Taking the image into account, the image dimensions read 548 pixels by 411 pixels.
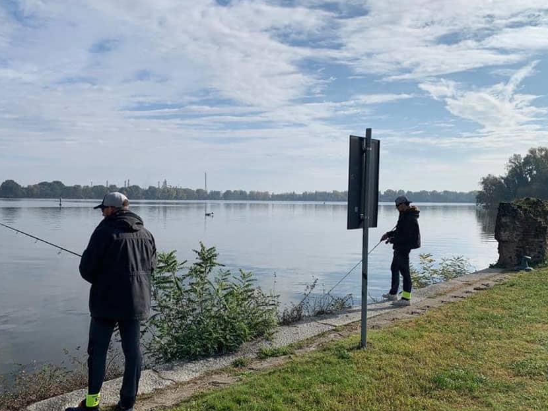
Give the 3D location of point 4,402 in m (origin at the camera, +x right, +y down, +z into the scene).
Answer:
(-2.72, 1.99, 4.69)

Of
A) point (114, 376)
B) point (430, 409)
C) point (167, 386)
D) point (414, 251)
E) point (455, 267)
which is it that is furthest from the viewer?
point (414, 251)

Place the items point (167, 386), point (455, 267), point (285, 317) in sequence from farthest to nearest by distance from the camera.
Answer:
1. point (455, 267)
2. point (285, 317)
3. point (167, 386)

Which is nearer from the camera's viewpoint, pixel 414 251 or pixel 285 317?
pixel 285 317

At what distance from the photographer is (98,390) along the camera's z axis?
4056 millimetres

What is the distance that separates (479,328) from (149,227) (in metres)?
34.0

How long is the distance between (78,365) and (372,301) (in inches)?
280

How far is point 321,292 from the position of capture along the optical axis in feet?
46.3

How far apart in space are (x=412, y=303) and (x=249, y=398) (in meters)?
5.53

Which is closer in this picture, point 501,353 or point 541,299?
point 501,353

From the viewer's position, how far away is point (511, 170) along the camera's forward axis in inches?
2853

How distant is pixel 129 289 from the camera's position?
406 centimetres

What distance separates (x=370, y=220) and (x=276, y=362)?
2093 mm

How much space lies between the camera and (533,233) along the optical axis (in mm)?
13314

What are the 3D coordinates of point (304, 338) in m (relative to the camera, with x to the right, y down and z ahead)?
(0.42, 1.86, 6.49)

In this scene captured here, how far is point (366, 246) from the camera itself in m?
5.78

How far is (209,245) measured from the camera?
2652 cm

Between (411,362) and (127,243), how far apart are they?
3.27m

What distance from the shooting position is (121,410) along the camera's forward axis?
408 centimetres

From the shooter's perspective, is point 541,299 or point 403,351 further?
point 541,299

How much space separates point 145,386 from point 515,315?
5.65 m

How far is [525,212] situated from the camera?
13.6 m

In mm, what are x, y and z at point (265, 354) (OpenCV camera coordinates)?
(-102, 1847, 5762)
